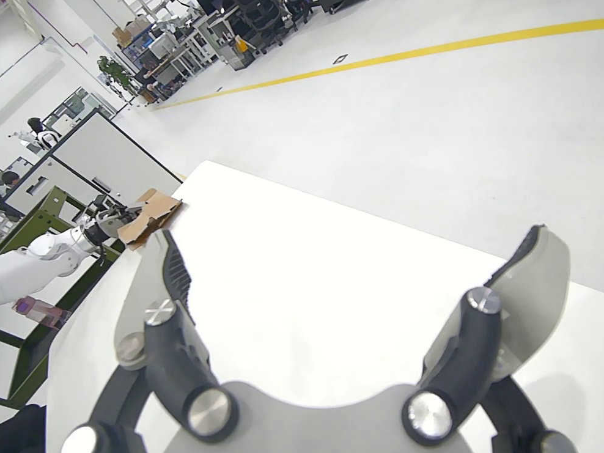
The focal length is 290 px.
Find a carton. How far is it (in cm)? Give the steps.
Position in the image: (148, 216)
Edge pixels: (121, 241), (167, 195)
Apparent size = √((167 - 121)² + (241 - 195)²) = 65 px
Actual size ≈ 14.7 cm
Depth = focal length · actual size / apparent size = 290 · 14.7 / 65 = 65.6 cm
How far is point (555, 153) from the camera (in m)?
0.941
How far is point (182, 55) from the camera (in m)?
4.281
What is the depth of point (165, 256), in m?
0.096
